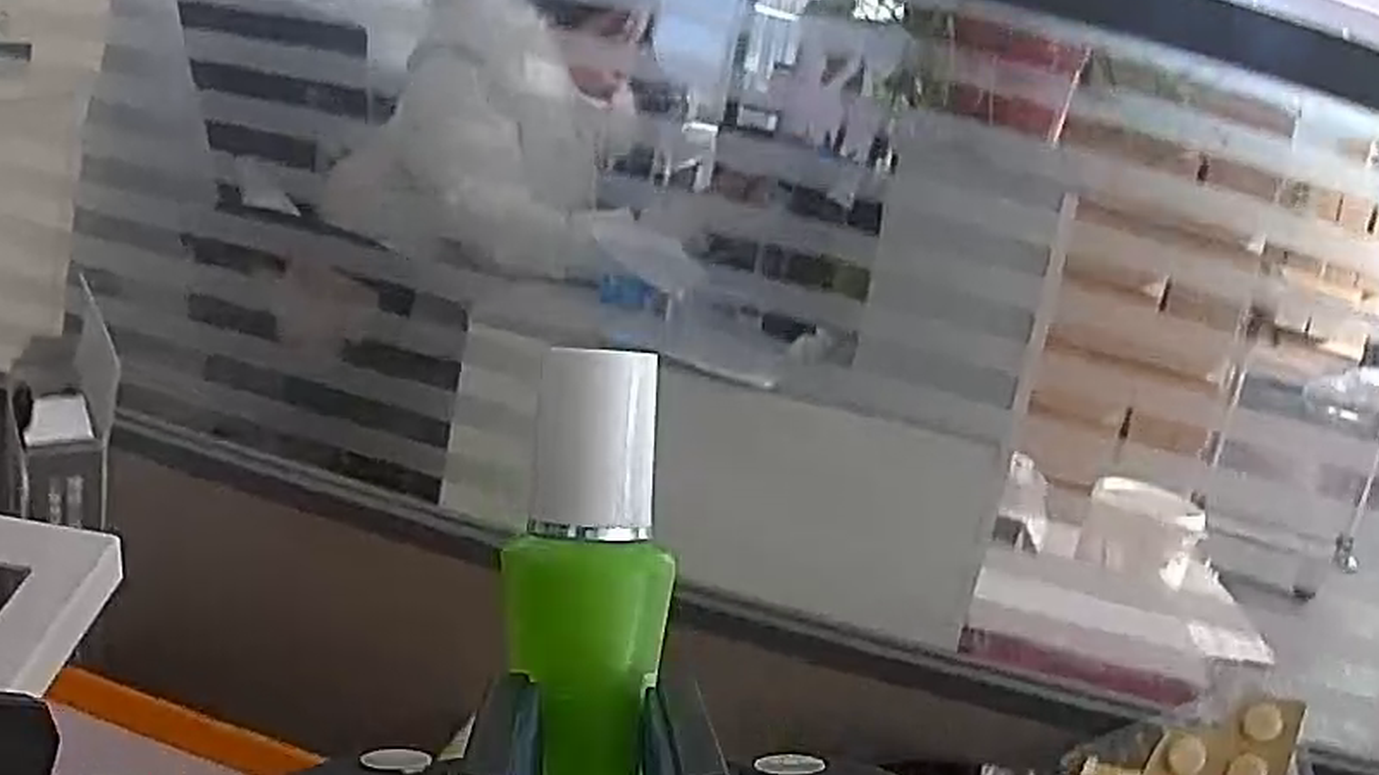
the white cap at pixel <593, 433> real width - 1.4 cm
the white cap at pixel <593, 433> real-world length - 2.2 cm
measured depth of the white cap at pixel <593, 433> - 15.5 cm
